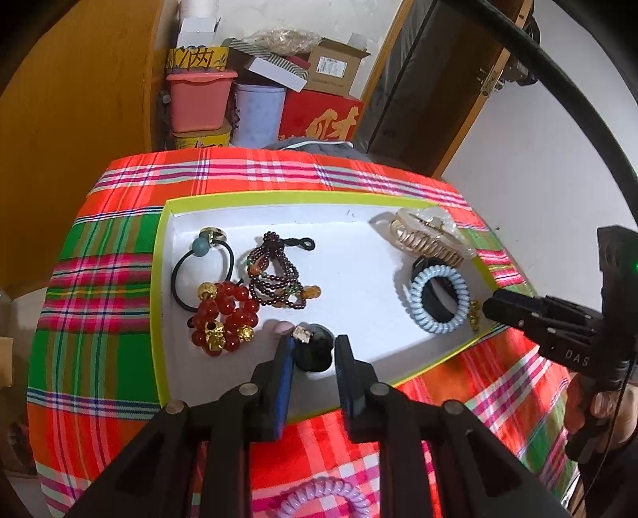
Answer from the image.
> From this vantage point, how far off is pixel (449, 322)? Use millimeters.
It's 172 mm away.
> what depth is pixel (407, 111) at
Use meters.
Pixel (407, 111) sits about 1.493 m away.
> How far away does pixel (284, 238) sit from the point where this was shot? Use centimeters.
19.3 cm or so.
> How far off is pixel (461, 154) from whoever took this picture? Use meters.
Approximately 1.537 m.
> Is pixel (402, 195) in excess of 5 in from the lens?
Yes.
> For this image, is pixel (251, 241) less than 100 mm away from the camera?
No.
